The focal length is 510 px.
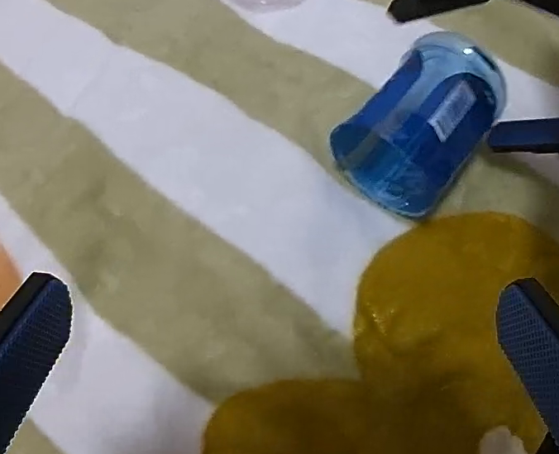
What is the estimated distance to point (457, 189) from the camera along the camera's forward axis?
27.4 centimetres

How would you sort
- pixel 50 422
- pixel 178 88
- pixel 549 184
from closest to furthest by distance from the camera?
pixel 50 422 → pixel 549 184 → pixel 178 88

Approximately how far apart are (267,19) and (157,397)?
0.868 feet

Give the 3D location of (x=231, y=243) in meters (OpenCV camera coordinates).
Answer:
(-0.025, 0.009, 0.267)

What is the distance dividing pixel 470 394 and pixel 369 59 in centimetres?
21.7

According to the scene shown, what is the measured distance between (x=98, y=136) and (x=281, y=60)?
130 mm

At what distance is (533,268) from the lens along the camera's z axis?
0.251 m

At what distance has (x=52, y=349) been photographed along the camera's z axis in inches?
4.12

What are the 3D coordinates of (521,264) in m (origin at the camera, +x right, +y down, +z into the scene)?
(0.128, 0.024, 0.251)

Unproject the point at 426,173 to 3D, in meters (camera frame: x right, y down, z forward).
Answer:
(0.069, -0.024, 0.234)

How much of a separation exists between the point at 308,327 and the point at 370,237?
0.058m

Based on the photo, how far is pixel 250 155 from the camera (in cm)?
29.2

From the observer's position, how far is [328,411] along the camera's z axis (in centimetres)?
22.5

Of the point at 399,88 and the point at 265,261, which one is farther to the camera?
the point at 265,261

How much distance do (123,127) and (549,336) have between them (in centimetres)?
28.1

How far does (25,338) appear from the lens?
9.3 centimetres

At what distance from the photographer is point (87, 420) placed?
0.228 m

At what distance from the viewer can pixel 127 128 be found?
31.0cm

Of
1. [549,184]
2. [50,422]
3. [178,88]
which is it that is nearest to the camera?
[50,422]

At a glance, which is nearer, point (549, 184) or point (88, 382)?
point (88, 382)

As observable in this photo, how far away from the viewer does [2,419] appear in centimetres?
8.2

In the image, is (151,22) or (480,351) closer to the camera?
(480,351)

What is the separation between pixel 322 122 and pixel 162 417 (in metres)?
0.189
